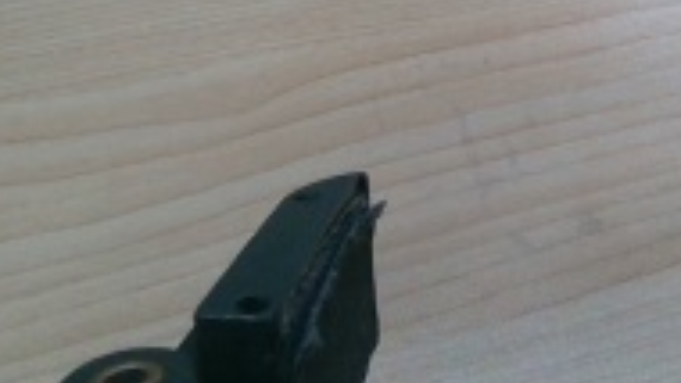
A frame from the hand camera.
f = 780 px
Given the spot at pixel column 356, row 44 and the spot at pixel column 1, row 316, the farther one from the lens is the spot at pixel column 356, row 44.
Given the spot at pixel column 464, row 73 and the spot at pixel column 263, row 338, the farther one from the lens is the spot at pixel column 464, row 73.
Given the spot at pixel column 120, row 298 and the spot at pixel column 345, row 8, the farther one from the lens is the spot at pixel column 345, row 8.
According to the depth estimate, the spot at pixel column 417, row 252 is 17 centimetres from the camera.
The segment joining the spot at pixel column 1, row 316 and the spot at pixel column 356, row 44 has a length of 10 centimetres.
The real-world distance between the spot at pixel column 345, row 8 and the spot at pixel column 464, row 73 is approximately 4 centimetres.
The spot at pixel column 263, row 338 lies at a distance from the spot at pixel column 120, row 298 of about 11 centimetres.
